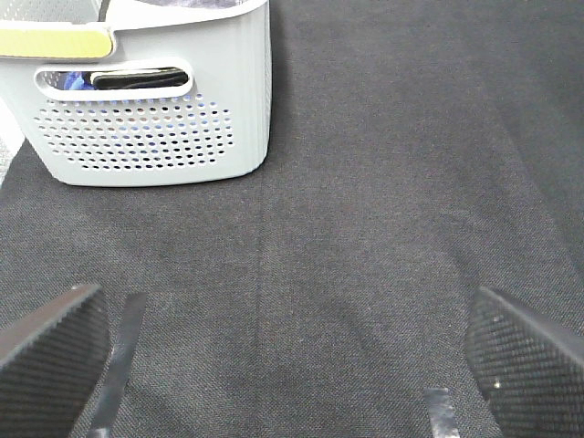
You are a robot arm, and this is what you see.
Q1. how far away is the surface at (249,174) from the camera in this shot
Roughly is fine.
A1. around 47 cm

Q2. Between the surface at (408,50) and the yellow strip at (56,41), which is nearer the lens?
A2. the yellow strip at (56,41)

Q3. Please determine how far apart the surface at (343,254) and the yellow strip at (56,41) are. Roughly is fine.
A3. around 28 cm

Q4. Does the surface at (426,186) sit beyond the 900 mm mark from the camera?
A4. no

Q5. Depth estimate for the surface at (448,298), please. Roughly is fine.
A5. around 37 cm

